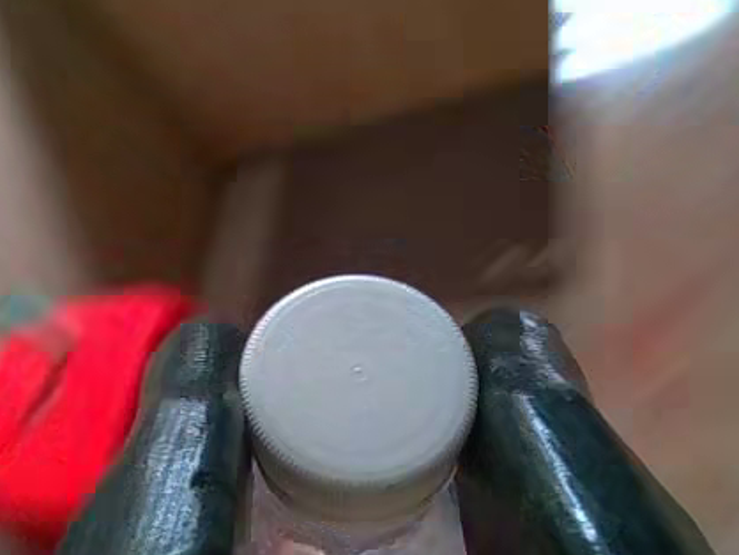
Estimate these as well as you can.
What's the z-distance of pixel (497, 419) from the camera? approximately 3.0 inches
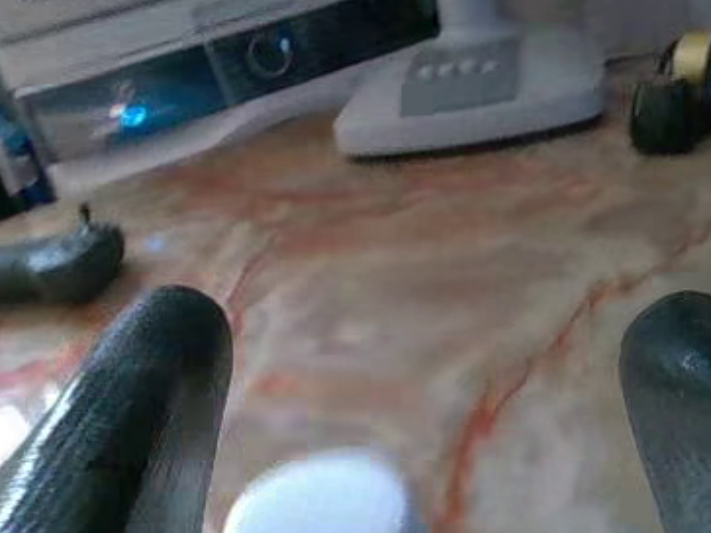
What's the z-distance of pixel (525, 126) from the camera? approximately 24.9 inches
